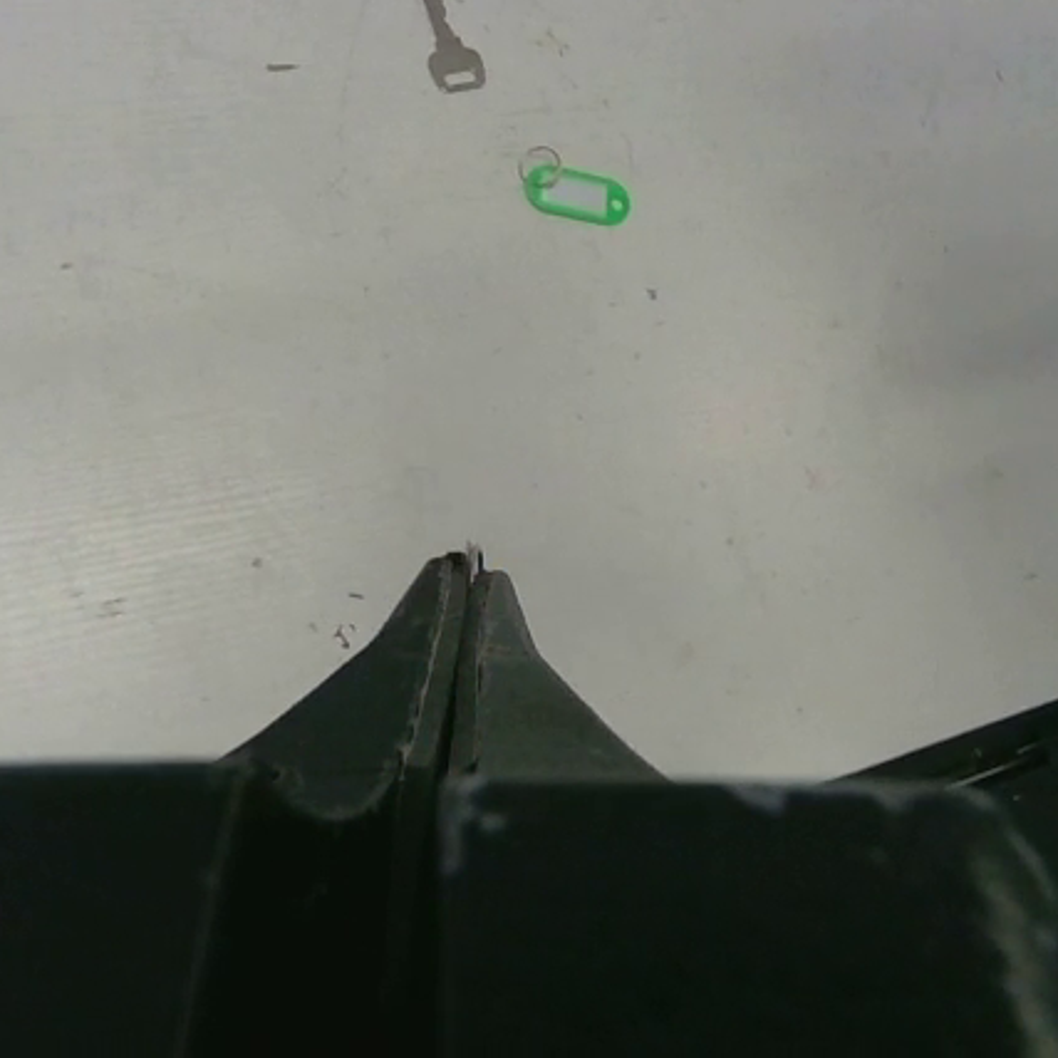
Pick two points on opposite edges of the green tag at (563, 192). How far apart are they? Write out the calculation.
Real size: about 4.8 cm
Opposite edges: (523, 182), (627, 208)
Apparent size = sqrt((627 - 523)^2 + (208 - 182)^2) = 107 px
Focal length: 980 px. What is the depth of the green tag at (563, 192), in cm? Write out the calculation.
Depth = focal length * real size / apparent size = 980 * 4.8 / 107 = 44.0 cm
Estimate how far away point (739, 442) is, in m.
0.43
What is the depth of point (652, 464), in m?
0.41
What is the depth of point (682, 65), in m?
0.46
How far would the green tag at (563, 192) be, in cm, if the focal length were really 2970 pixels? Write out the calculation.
Depth = focal length * real size / apparent size = 2970 * 4.8 / 107 = 133.2 cm
